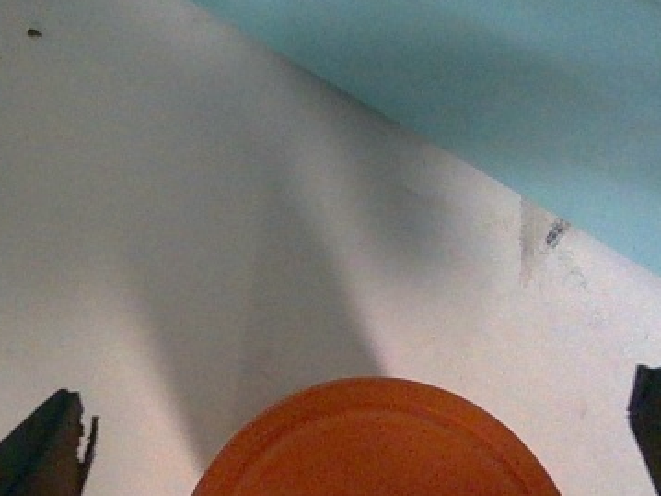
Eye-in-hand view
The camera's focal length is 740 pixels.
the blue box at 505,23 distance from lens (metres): 0.11
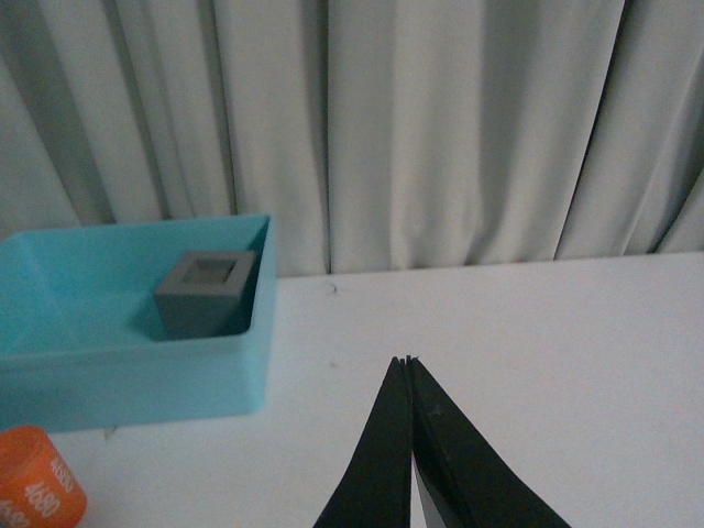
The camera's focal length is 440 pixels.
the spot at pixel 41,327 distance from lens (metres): 0.54
